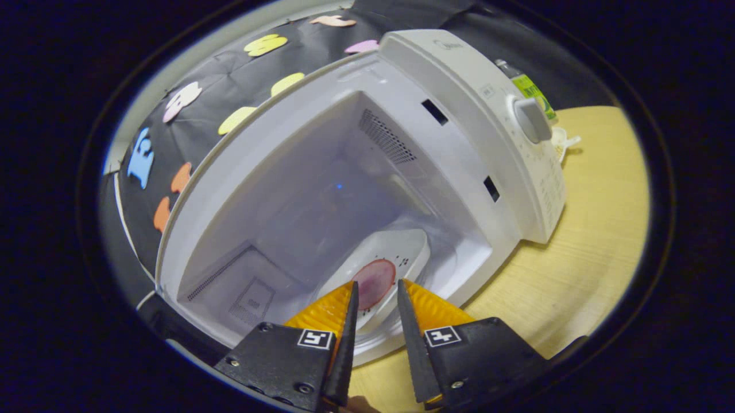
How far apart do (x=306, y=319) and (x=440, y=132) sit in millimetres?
150

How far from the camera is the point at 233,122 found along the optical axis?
0.396m

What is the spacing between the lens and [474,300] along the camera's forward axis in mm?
152

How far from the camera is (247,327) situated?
161 millimetres

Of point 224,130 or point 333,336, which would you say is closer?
point 333,336

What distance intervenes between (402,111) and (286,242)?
12.96 inches

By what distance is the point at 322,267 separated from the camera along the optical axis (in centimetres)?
36.5

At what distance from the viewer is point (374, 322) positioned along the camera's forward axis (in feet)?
0.501

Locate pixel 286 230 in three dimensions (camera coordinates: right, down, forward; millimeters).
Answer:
(-157, 45, 325)

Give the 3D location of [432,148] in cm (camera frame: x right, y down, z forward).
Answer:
(4.0, -4.4, 10.6)

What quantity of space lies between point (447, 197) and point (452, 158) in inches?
1.51

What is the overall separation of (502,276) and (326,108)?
233 millimetres

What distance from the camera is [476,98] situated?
7.9 centimetres

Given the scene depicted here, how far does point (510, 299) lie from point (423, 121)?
0.633 ft

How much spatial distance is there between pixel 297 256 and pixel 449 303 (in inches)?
12.52

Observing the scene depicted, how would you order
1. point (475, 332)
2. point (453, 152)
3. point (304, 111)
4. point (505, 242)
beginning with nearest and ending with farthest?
1. point (475, 332)
2. point (304, 111)
3. point (453, 152)
4. point (505, 242)

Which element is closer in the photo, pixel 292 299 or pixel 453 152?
pixel 453 152

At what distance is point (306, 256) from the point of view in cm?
34.9

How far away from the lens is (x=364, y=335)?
5.90 inches

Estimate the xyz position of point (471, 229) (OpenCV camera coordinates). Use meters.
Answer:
(0.090, 0.019, 0.143)

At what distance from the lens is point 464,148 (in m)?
0.109

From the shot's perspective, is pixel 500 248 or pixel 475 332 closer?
pixel 475 332

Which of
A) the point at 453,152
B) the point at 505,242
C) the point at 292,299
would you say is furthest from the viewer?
the point at 292,299
